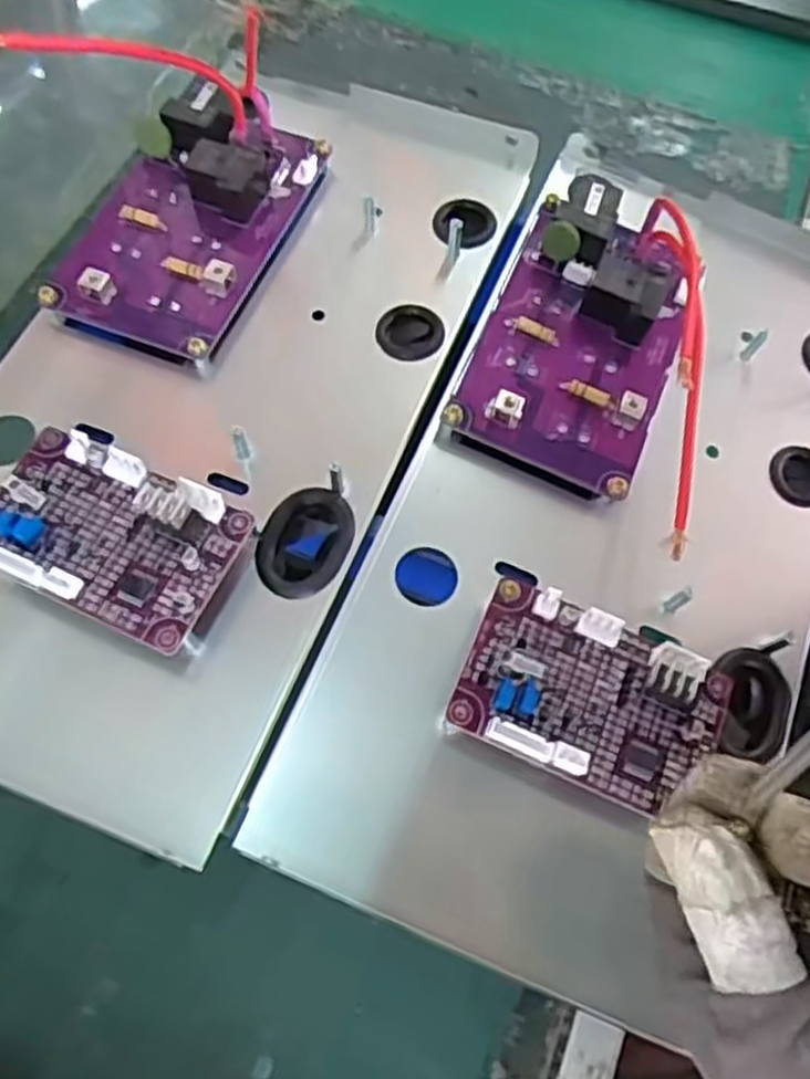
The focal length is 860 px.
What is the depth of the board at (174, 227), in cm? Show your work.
Edges: (257, 119), (117, 341)
Physical size ≈ 12.0 cm
Apparent size = sqrt((257 - 117)^2 + (341 - 119)^2) = 262 px
Depth = focal length * physical size / apparent size = 860 * 12.0 / 262 = 39.4 cm
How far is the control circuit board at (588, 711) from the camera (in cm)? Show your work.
Edges: (473, 642), (712, 752)
Physical size ≈ 9.3 cm
Apparent size = sqrt((712 - 473)^2 + (752 - 642)^2) = 263 px
Depth = focal length * physical size / apparent size = 860 * 9.3 / 263 = 30.4 cm
